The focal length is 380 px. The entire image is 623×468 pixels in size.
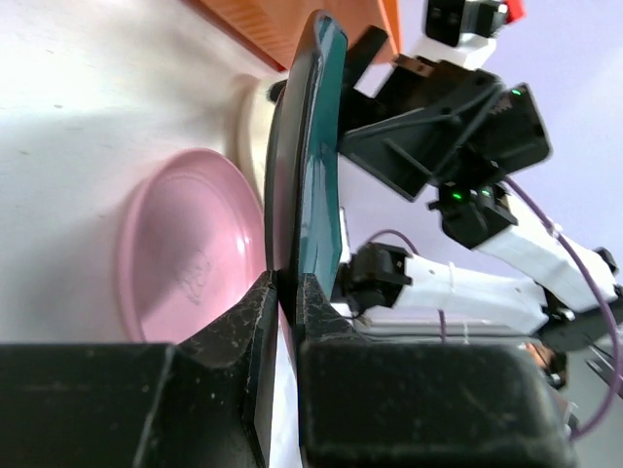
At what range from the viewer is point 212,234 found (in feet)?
1.158

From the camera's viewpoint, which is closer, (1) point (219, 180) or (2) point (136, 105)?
(2) point (136, 105)

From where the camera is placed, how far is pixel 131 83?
27.4cm

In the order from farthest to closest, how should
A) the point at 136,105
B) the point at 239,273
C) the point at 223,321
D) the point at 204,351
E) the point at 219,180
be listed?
1. the point at 239,273
2. the point at 219,180
3. the point at 136,105
4. the point at 223,321
5. the point at 204,351

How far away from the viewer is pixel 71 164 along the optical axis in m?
0.224

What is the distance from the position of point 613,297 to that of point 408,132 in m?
0.381

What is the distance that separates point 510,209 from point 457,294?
0.150 m

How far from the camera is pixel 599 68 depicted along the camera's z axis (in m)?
0.617

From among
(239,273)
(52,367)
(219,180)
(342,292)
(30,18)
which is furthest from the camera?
(342,292)

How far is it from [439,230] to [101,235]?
2.272 feet

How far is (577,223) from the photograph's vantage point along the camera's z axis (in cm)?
72.3

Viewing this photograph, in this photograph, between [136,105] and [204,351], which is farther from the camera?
[136,105]

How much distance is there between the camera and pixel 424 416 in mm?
31

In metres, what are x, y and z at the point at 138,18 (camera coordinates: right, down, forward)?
(-0.125, -0.165, 0.285)

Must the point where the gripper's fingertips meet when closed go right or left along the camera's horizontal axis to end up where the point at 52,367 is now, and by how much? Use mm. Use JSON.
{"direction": "left", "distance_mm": 17}

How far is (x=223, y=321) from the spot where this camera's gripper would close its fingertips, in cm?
5.7

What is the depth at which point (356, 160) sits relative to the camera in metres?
0.247

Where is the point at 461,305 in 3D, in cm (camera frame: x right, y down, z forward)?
(21.7, 9.3, 52.4)

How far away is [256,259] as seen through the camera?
1.314ft

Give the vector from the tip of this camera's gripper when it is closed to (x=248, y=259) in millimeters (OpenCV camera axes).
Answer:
(-52, 6, 247)

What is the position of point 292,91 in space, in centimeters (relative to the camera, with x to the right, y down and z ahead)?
(-0.4, -5.3, 13.7)

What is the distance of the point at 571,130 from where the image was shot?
663 millimetres

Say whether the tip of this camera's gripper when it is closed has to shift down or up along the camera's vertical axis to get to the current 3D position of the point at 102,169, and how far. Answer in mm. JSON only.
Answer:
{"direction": "up", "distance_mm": 61}

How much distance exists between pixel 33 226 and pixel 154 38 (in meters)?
0.184

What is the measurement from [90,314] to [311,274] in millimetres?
163

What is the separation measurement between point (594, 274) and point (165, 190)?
0.486 metres

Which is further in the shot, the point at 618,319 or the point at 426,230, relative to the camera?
the point at 426,230
